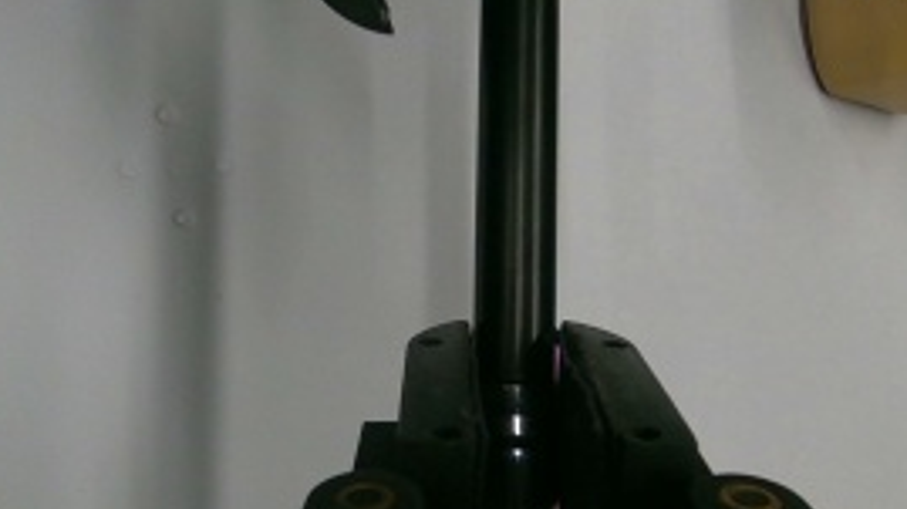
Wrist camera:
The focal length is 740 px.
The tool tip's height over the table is 0.068 metres.
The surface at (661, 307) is 0.000 metres above the table.
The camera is 0.166 metres above the table.
